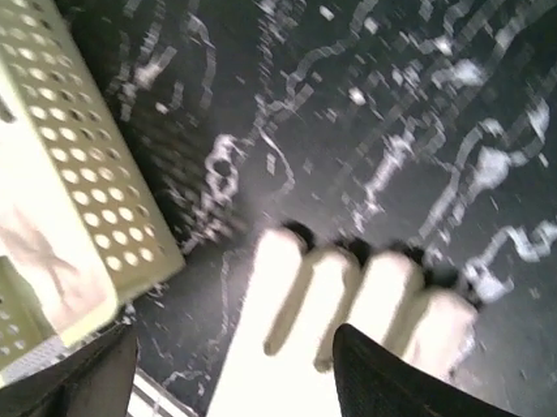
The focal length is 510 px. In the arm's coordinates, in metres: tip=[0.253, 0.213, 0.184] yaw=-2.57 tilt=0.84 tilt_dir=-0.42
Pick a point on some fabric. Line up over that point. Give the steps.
Fabric: pixel (26, 223)
Spot straight below the gripper: (385, 258)
Gap right in the image: about -0.284 m
Gap up in the image: about 0.004 m
Image right, in the arm's axes = (cos(yaw), sin(yaw)) = (cos(-2.57), sin(-2.57)) = (-0.841, -0.541)
Image up, in the arm's axes = (-sin(yaw), cos(yaw)) = (0.541, -0.841)
Move = gap right * image right + gap up * image up = -0.284 * (-0.841, -0.541) + 0.004 * (0.541, -0.841) = (0.241, 0.150) m
Goal = tip + move = (0.253, 0.213) + (0.241, 0.150) = (0.494, 0.363) m
Length of the move = sqrt(0.241^2 + 0.150^2) = 0.284 m
Lined up before moving (within 0.02 m)? 0.284 >= 0.02, so no
